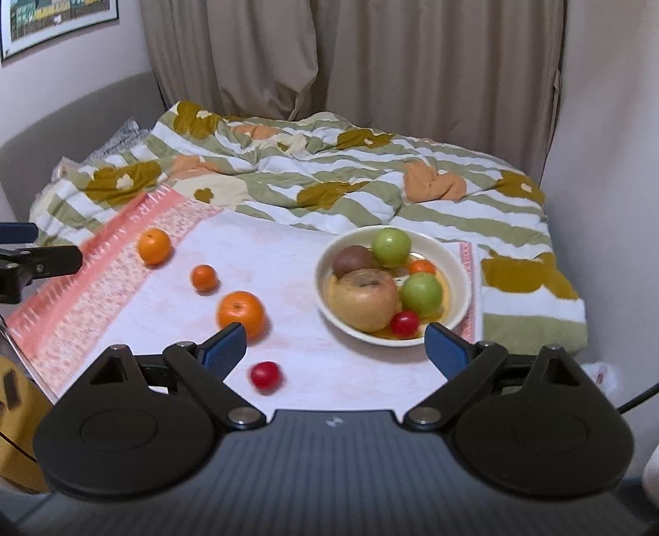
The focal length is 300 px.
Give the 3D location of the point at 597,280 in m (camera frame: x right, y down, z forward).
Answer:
(0.768, 0.079, 0.647)

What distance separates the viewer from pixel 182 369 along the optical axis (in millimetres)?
74

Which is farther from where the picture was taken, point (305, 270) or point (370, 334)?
point (305, 270)

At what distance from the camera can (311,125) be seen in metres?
1.31

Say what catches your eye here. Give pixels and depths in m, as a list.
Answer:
- striped flowered quilt [330,173]: 1.015 m
- pink cloth [268,256]: 0.454 m
- big brownish apple [365,299]: 0.311 m
- red tomato [266,374]: 0.291 m
- cream bowl [457,264]: 0.390 m

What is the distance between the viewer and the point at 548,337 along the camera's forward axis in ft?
1.49

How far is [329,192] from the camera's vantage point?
0.89 meters

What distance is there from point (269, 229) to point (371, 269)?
0.696 feet

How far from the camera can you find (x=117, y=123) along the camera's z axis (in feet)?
4.06

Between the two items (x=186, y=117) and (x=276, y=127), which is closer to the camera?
(x=186, y=117)

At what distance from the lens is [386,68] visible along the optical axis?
1236 millimetres

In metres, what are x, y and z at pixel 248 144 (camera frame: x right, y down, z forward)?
(-0.344, -0.445, 1.172)

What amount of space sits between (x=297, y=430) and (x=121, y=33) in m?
2.04

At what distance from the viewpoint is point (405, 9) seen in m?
1.00

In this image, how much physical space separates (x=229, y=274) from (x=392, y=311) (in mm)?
240

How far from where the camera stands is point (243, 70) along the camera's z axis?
1300 millimetres

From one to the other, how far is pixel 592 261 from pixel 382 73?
3.888 ft

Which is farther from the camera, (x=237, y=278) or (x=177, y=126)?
(x=177, y=126)
